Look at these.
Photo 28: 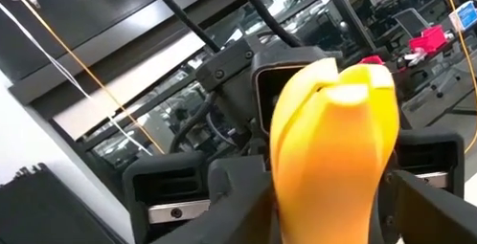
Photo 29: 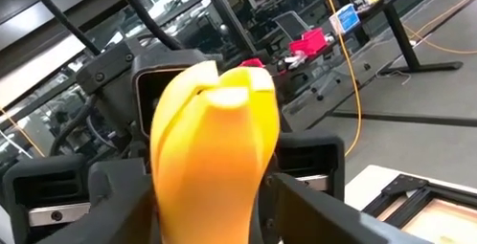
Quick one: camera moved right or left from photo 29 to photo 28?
Left.
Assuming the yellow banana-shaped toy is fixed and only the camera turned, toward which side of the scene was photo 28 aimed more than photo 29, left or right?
Left.
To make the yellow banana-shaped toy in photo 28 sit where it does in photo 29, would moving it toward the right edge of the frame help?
No.
